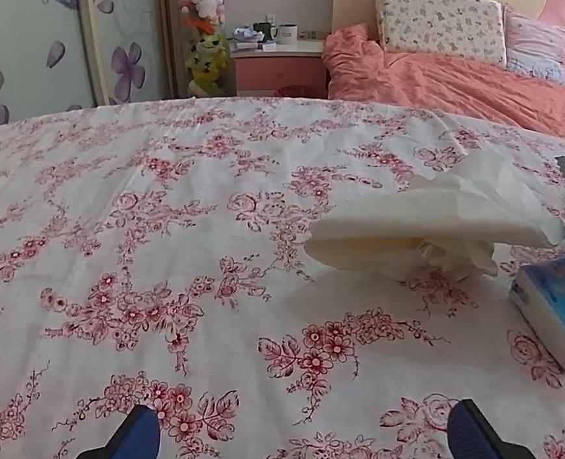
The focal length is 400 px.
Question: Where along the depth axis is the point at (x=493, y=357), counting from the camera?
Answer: 15.0 cm

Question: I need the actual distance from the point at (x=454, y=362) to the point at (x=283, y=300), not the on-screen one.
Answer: 8.0 cm

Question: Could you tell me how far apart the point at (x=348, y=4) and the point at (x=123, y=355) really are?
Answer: 211.7 cm

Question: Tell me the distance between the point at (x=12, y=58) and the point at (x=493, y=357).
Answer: 128.8 cm

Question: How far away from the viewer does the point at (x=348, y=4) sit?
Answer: 183.0 cm

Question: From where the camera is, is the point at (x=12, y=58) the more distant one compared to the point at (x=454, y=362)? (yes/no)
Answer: yes

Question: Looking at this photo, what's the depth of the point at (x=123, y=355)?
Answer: 15.5 cm

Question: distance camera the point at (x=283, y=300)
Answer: 17.8 cm

